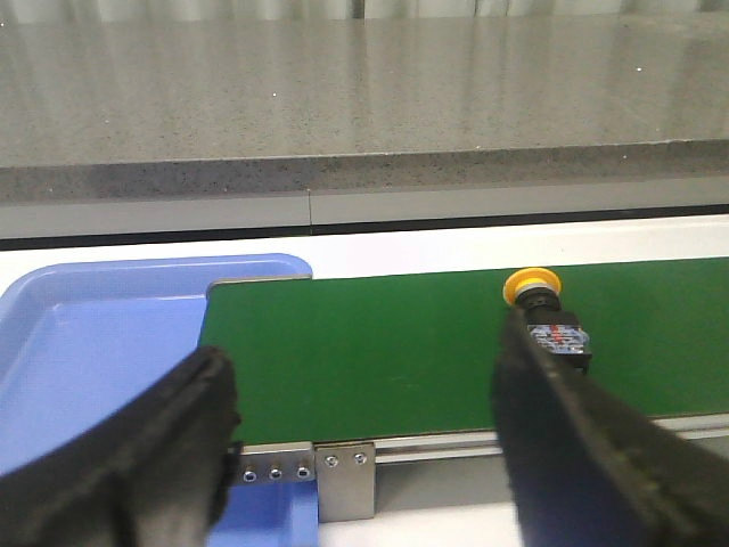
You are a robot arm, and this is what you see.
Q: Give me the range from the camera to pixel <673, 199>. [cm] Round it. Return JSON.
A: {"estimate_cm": 63}
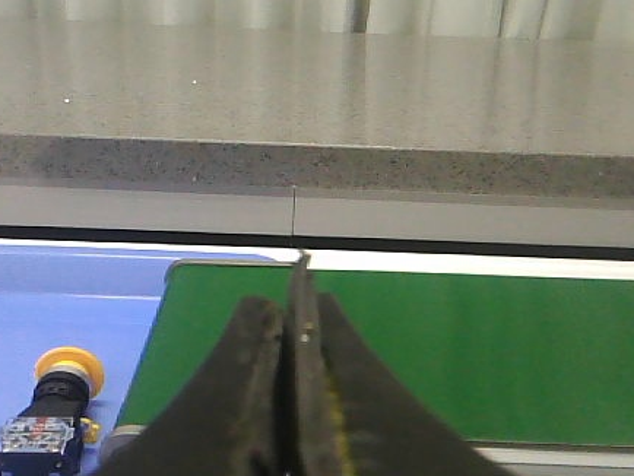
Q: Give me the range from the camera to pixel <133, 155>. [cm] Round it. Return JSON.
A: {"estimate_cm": 59}
